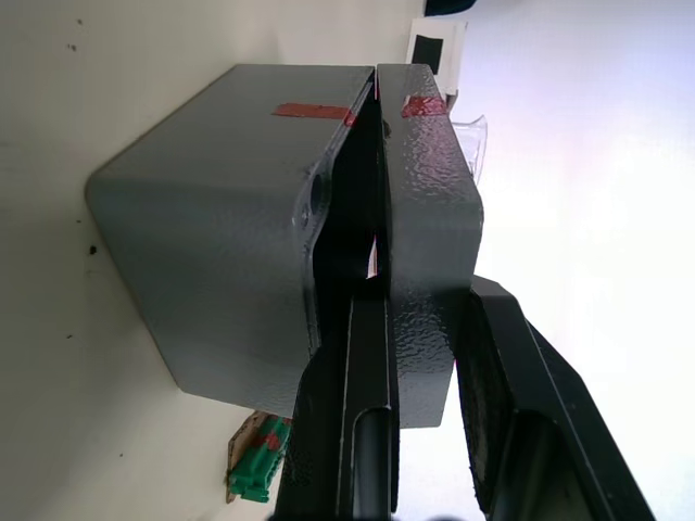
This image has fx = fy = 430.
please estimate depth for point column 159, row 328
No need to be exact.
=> 10 cm
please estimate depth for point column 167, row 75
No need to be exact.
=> 10 cm
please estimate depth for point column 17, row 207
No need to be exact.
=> 7 cm
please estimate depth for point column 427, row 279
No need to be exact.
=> 8 cm
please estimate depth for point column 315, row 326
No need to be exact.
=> 8 cm
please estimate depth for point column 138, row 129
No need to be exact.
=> 9 cm
